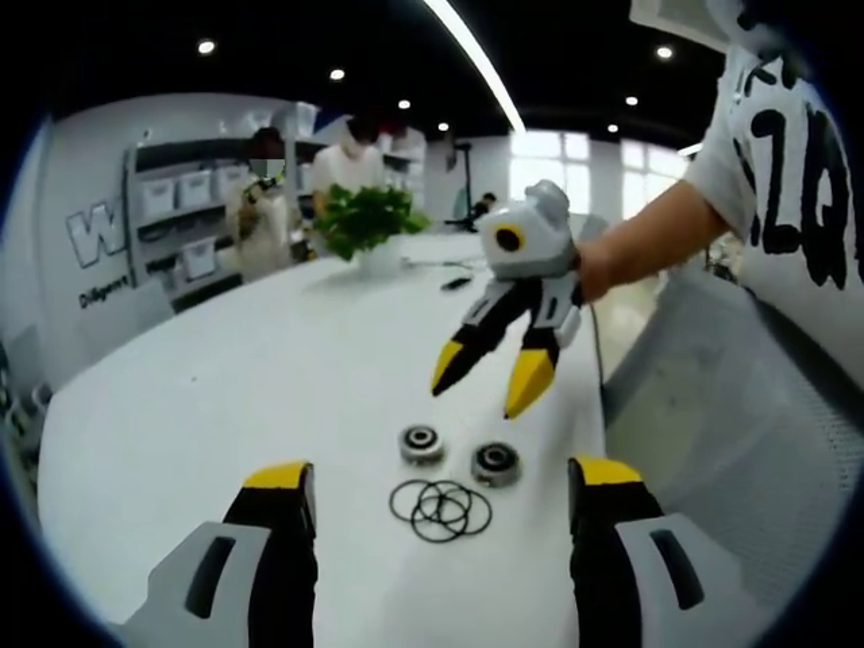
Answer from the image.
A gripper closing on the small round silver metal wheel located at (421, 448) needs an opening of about 4.0 cm.
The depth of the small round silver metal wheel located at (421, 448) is 23.8 cm.
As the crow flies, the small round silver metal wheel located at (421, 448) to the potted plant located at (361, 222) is 70.1 cm.
